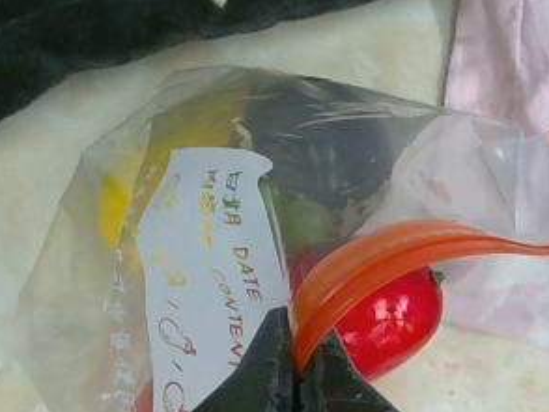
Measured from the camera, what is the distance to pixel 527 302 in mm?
365

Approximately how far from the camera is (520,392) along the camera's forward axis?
364 millimetres

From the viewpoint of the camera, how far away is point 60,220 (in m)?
0.355

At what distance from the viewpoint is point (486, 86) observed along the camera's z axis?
1.247ft

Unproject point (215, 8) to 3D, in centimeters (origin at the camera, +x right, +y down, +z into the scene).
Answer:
(-2.5, -8.5, 32.0)

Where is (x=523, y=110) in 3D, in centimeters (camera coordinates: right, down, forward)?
(12.3, -4.7, 35.9)

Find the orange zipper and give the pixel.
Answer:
(477, 247)

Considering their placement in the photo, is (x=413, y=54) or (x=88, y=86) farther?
(x=413, y=54)

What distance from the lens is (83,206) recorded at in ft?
1.150

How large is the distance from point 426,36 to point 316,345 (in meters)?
0.309

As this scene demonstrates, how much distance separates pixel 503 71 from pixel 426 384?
16.3 cm

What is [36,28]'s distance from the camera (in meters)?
0.302

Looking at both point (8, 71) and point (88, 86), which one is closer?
point (8, 71)

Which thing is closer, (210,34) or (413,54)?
(210,34)

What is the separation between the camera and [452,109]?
0.376 metres

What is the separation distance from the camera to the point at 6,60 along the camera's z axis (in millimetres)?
303

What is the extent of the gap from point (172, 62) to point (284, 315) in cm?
25.8
